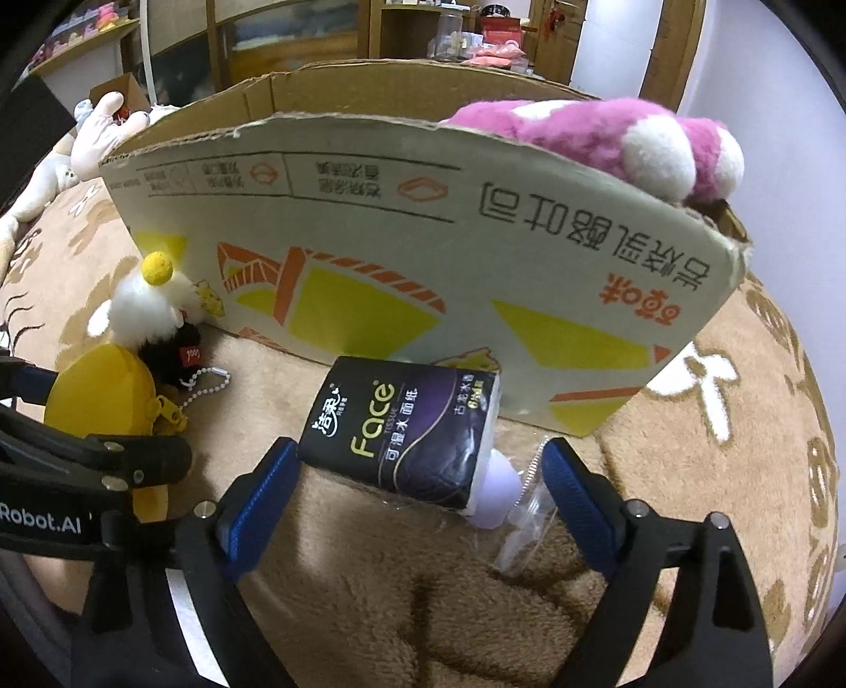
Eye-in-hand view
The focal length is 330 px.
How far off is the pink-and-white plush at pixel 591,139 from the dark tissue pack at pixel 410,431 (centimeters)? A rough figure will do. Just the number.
9
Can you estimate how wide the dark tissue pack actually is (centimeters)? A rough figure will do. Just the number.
4
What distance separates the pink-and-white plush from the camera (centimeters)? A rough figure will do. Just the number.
5
